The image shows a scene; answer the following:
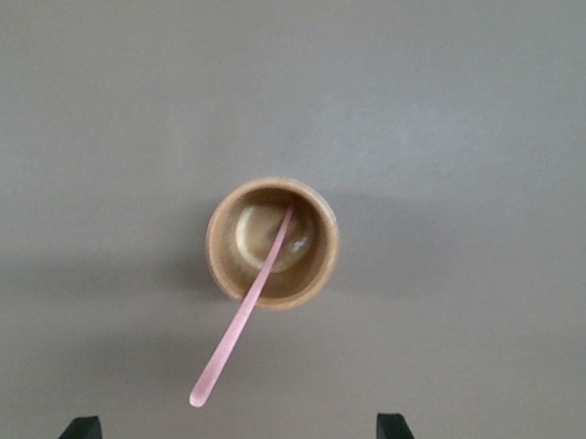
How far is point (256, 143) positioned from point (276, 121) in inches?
0.97

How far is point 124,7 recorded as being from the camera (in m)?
0.434

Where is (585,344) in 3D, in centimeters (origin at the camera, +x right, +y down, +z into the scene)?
(24.8, 10.6, 44.9)

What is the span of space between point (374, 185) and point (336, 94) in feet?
0.267

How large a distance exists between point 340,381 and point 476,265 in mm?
151

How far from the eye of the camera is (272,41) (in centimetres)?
43.6

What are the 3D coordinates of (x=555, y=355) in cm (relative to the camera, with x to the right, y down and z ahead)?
(22.3, 11.6, 44.9)

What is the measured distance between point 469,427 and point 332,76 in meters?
0.320

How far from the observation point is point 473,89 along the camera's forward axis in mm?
439

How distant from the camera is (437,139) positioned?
0.441 m

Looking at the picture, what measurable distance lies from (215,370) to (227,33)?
0.291 m

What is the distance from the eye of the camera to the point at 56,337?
1.460 ft

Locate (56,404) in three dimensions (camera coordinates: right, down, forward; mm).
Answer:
(-208, 163, 447)

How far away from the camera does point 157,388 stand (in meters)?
0.448

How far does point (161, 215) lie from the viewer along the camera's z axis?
0.442 meters

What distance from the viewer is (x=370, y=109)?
43.9 centimetres

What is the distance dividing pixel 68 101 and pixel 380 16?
0.267 m

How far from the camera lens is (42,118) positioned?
1.434 ft
